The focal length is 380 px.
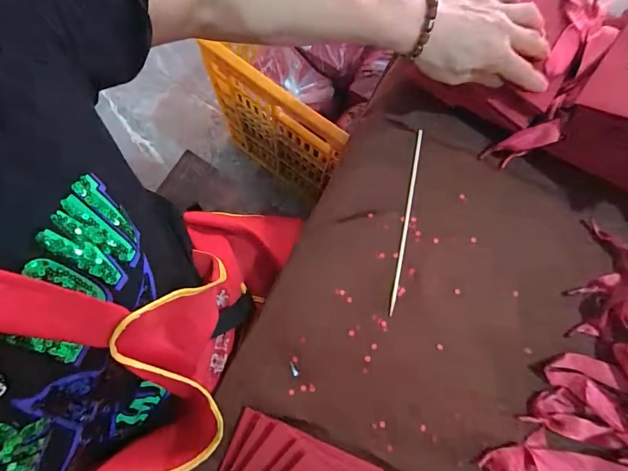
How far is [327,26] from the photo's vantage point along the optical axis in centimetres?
31.9

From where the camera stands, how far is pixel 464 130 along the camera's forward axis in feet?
1.399

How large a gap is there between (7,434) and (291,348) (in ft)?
0.811

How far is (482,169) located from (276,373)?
0.994 feet

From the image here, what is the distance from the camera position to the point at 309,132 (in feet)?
2.025

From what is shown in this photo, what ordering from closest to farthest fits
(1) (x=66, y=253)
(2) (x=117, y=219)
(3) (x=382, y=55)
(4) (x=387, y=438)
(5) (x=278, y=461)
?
1. (1) (x=66, y=253)
2. (2) (x=117, y=219)
3. (5) (x=278, y=461)
4. (4) (x=387, y=438)
5. (3) (x=382, y=55)

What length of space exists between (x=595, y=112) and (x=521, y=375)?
249mm

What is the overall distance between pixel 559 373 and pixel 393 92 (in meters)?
0.321

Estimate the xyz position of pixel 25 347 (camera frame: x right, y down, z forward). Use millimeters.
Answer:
(-134, 52, 164)

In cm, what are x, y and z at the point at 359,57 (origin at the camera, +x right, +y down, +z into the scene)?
(8.4, -34.3, 72.5)

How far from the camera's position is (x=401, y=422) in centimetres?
37.2

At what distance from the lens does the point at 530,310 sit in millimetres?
399

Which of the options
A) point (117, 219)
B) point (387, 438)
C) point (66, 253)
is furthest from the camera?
point (387, 438)

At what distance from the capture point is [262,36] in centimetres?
32.5

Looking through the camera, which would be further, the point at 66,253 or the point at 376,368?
the point at 376,368

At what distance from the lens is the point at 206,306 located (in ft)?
1.136

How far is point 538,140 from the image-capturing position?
0.386m

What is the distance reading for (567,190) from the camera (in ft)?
1.398

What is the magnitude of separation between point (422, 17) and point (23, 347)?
352 mm

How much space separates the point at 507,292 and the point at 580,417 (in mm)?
123

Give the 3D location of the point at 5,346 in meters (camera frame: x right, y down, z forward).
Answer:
(-0.137, 0.049, 0.156)

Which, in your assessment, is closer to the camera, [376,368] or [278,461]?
[278,461]

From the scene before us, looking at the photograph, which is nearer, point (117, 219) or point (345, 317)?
point (117, 219)
